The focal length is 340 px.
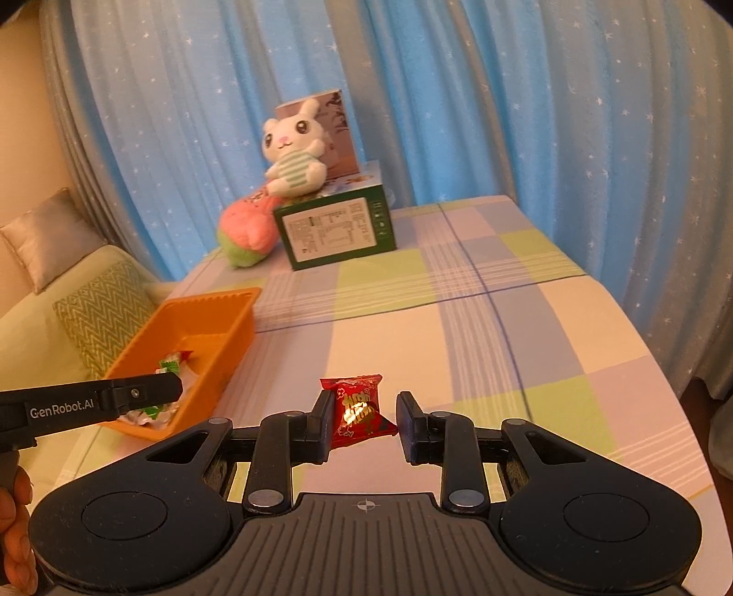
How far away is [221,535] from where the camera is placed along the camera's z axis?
1.76 inches

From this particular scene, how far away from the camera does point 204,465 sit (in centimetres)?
6.5

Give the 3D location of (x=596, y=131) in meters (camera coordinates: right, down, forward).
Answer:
(0.544, -0.437, 0.584)

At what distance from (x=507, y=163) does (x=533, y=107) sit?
17.2 centimetres

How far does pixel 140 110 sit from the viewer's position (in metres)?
0.930

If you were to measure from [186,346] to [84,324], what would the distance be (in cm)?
88.5

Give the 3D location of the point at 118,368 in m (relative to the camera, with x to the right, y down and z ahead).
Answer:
(-0.375, 0.078, 0.419)

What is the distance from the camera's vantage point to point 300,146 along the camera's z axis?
22.17 inches

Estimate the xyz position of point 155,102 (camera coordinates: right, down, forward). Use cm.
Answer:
(-76.0, -77.8, 88.8)

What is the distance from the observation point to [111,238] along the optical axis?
131.6cm

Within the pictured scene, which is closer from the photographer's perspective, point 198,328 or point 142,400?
point 142,400

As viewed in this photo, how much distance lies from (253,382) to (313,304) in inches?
6.60

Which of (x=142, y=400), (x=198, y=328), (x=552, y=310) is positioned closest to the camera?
(x=142, y=400)

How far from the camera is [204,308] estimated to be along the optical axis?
1.716ft

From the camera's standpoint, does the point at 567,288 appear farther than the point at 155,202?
No

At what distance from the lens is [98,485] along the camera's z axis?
0.158 feet

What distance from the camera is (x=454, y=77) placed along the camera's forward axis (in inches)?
26.05

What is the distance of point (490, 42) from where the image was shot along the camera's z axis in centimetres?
56.9

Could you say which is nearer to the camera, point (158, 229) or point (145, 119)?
point (145, 119)

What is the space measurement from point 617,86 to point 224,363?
994 mm

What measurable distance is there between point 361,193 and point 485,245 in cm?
23.6

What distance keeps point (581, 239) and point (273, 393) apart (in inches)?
33.69

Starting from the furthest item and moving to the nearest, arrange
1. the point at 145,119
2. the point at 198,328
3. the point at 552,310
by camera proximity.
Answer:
the point at 145,119 → the point at 198,328 → the point at 552,310
